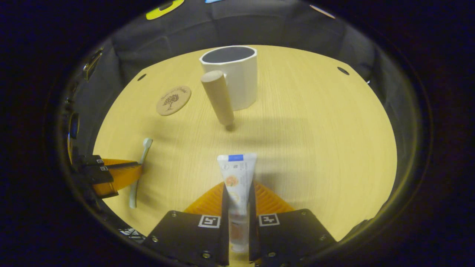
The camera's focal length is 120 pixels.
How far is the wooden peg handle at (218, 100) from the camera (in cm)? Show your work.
Actual size ≈ 1.9 cm
Endpoints: (210, 103), (229, 97)
Size in pixels = √((229 - 210)² + (103 - 97)²) = 20 px
Depth = focal length · actual size / size in pixels = 120 · 1.9 / 20 = 11.4 cm
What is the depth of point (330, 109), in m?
0.168
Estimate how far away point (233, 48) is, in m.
0.126
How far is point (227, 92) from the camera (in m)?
0.106
